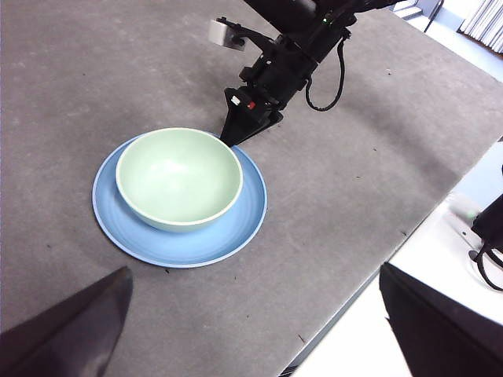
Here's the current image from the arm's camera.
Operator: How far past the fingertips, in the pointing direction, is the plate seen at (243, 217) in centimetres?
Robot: 29.2
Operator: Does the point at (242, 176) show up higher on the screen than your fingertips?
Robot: yes
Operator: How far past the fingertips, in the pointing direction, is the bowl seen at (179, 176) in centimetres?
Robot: 32.9
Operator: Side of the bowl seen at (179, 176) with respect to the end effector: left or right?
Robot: left
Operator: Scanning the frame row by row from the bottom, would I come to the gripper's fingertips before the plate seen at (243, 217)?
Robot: yes
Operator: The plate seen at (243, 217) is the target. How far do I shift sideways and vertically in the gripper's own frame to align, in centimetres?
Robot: left: 1.8, down: 11.4
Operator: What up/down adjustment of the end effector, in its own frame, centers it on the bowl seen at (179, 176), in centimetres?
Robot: down: 7.4
